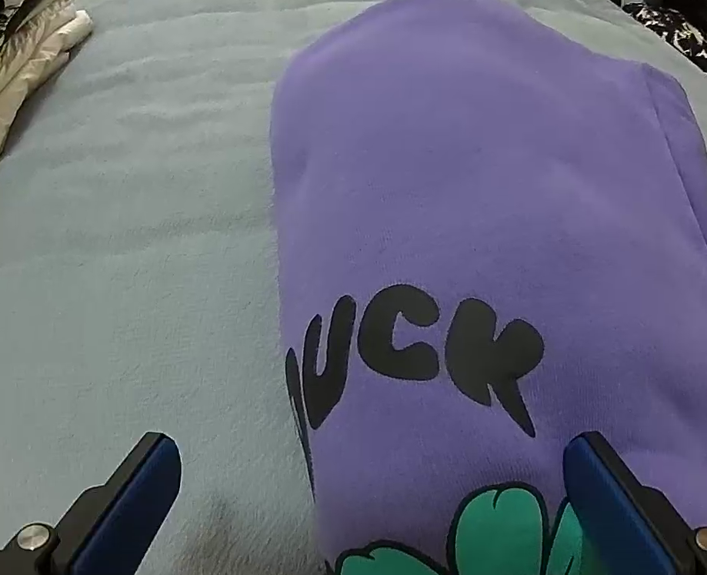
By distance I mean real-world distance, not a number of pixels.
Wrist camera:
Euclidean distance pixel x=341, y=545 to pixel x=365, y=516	1.1 centimetres
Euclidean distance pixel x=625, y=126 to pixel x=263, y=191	18.5 centimetres
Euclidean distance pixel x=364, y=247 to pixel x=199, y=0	46.1 centimetres
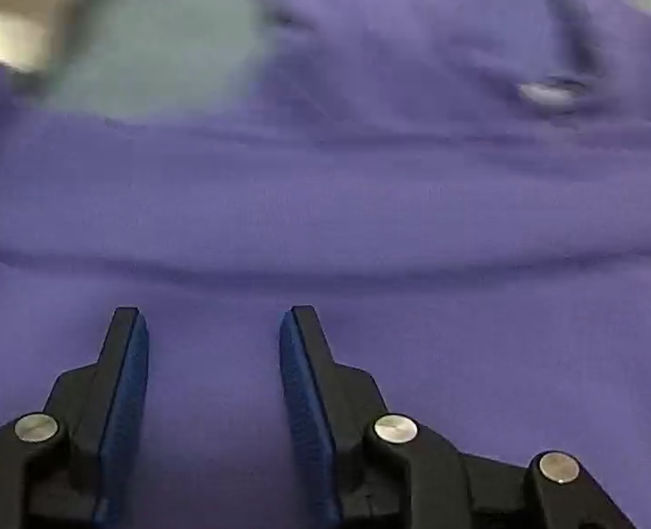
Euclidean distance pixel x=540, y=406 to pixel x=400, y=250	5.0 centimetres
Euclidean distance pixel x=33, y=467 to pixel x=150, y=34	16.5 centimetres
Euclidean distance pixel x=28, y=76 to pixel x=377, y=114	11.5 centimetres
